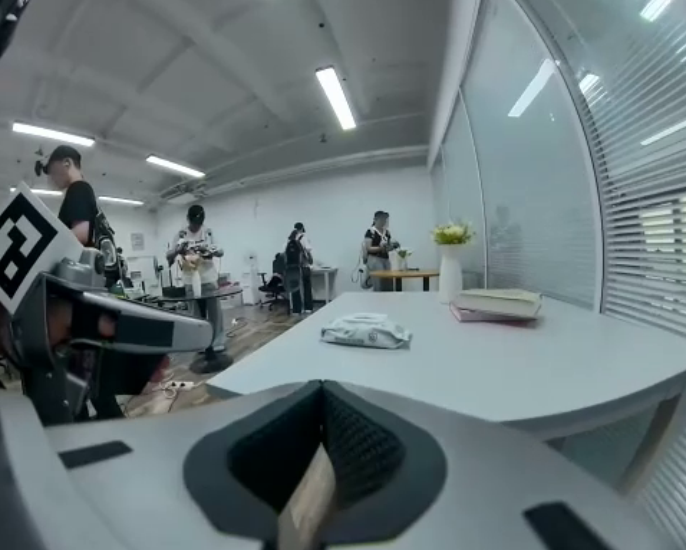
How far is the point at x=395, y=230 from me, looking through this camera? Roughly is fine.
4.1 m
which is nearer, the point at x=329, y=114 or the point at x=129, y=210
The point at x=329, y=114
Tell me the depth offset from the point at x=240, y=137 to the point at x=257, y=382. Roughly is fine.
-3.7 m
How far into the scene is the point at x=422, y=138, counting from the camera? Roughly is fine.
3.8 m
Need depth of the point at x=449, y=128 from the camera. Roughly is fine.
2.1 m
